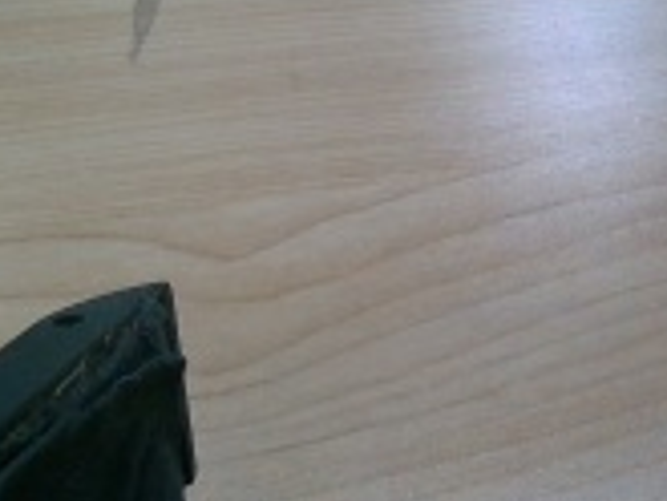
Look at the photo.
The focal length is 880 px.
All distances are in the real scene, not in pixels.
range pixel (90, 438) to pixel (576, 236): 0.107 meters.
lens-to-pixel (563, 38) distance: 0.206 meters.
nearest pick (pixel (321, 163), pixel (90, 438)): Pixel (90, 438).
